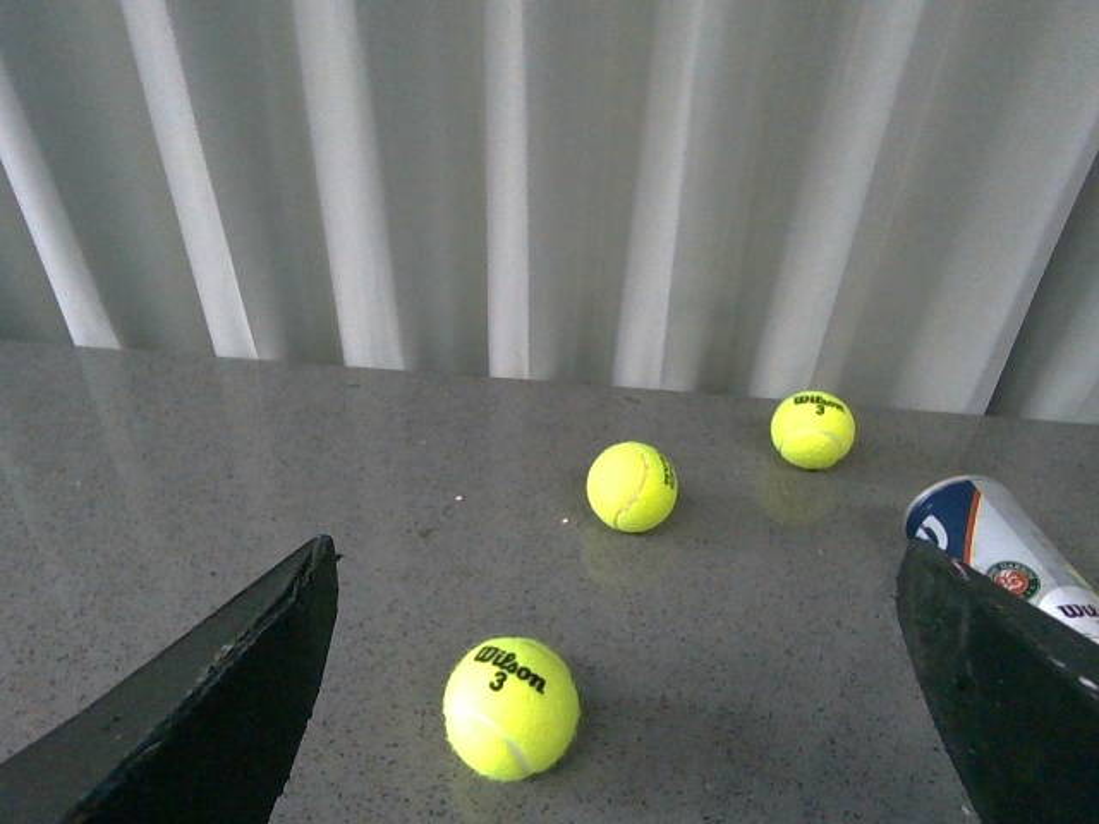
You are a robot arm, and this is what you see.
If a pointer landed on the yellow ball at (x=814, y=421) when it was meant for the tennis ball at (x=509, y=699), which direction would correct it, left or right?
left
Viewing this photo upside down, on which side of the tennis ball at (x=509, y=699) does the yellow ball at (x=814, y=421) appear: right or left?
left
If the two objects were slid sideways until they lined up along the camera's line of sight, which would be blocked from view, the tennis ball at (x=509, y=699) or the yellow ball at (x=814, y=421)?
the yellow ball
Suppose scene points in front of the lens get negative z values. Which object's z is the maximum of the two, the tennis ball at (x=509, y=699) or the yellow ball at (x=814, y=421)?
the tennis ball
